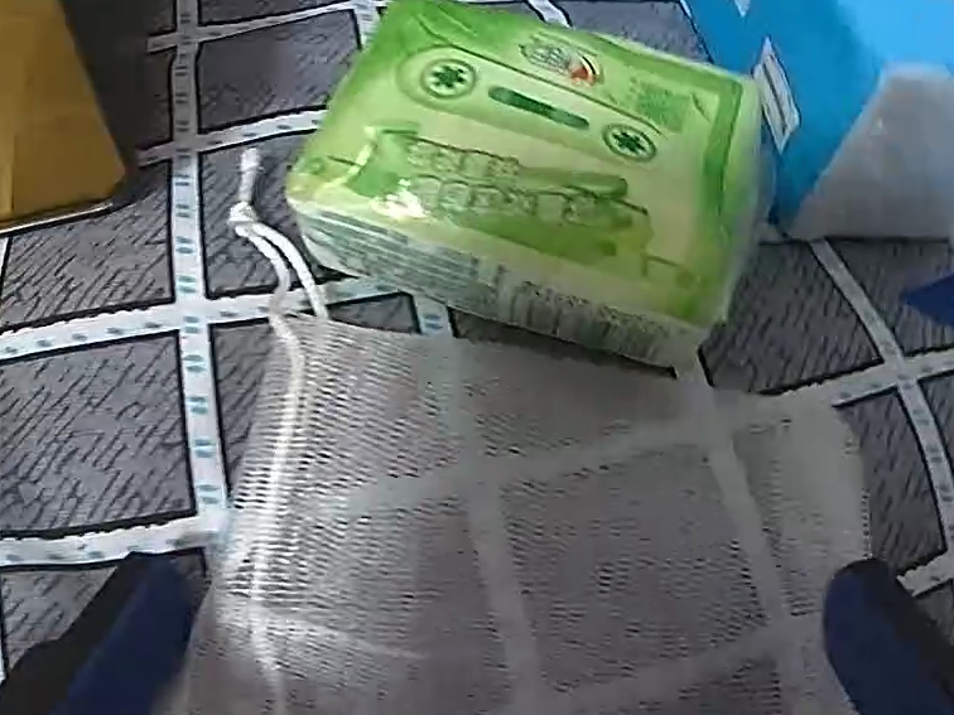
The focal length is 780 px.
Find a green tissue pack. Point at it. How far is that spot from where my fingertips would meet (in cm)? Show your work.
Where the fingertips would meet: at (505, 548), depth ≈ 13.1 cm
Green tissue pack: at (564, 183), depth ≈ 12.0 cm
Ahead = object depth − fingertip depth = 12.0 − 13.1 = -1.1 cm
Right of the fingertips ≈ 0.9 cm
Down from the fingertips ≈ -6.0 cm
Total distance = √(ahead² + right² + down²) = √((-1.1)² + 0.9² + (-6.0)²) = 6.2 cm
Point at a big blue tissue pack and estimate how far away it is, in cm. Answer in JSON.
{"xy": [943, 86], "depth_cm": 11.1}
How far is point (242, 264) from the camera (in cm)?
13.5
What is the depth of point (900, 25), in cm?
11.0
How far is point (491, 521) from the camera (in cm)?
12.0
